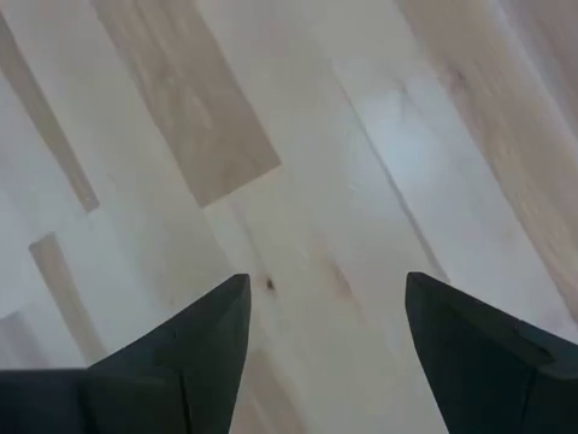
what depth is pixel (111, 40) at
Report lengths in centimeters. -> 19.7 centimeters
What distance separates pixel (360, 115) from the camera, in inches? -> 7.5 inches
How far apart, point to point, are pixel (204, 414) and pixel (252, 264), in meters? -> 0.123 meters
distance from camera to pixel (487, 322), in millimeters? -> 73 millimeters
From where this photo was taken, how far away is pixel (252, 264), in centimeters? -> 19.1 centimeters
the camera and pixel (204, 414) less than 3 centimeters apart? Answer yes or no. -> no
